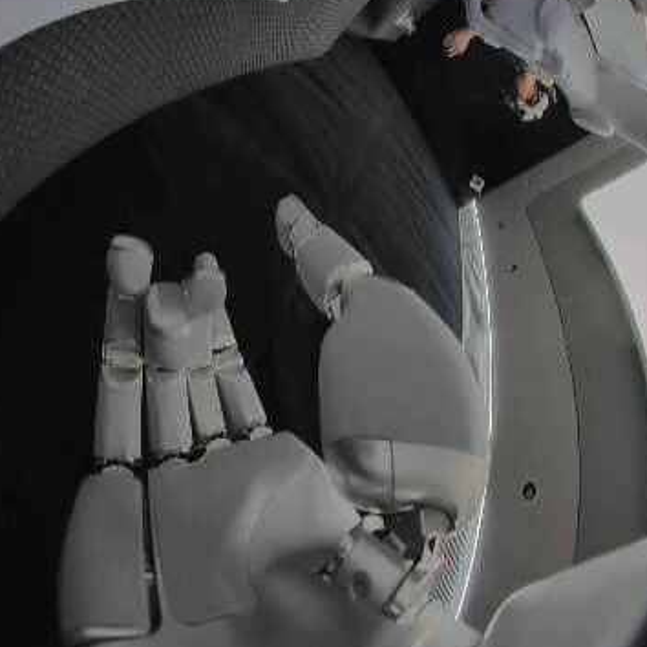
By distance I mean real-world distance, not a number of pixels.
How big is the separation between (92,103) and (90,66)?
1.55 inches

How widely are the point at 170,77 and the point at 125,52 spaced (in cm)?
9.7

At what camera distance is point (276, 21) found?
0.905 ft

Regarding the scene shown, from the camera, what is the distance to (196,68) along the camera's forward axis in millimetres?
225

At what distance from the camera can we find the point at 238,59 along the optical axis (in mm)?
293

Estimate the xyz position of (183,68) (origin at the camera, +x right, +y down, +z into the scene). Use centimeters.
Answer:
(-16.3, -25.7, 20.5)

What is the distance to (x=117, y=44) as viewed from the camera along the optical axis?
0.102 meters

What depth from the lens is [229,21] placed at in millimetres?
198

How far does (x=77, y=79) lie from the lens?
8.9 centimetres

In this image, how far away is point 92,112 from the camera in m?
0.129

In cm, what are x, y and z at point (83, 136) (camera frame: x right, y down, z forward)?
(-23.6, -15.1, 13.7)

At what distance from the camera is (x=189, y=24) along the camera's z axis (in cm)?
15.3

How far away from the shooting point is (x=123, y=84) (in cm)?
14.2

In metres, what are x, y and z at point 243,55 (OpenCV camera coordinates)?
(-0.115, -0.356, 0.295)
